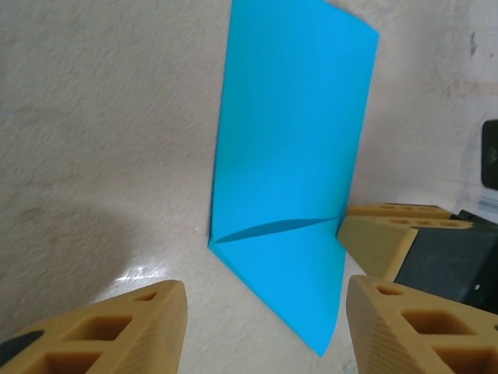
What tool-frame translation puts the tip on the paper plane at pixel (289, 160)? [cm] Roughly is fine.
1 centimeter right, 1 centimeter up, 6 centimeters forward
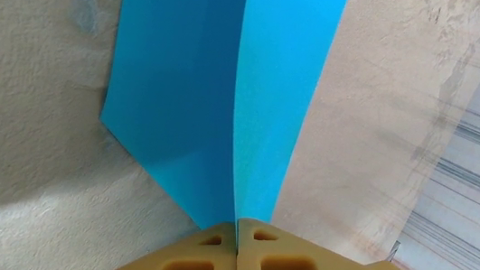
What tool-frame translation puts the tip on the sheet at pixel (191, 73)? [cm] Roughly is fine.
1 centimeter left, 5 centimeters up, 0 centimeters forward
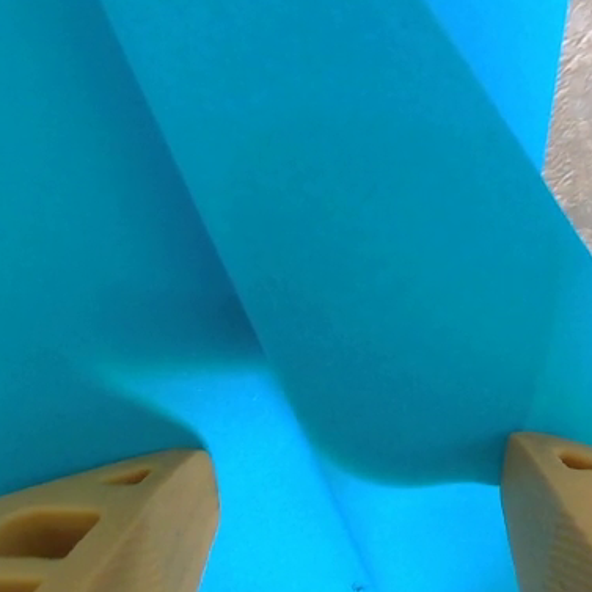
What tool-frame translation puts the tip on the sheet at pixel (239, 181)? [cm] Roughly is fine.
1 centimeter left, 4 centimeters up, 0 centimeters forward
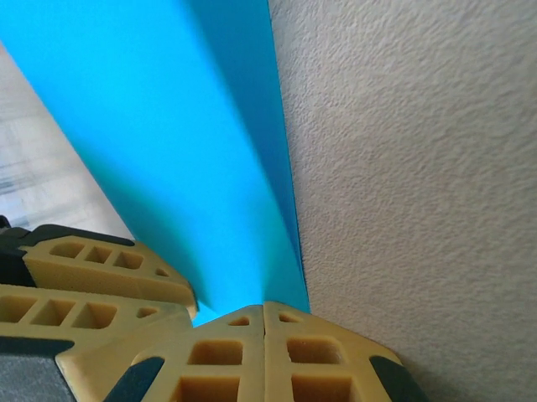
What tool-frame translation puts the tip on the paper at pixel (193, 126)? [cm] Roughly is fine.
2 centimeters left, 6 centimeters up, 0 centimeters back
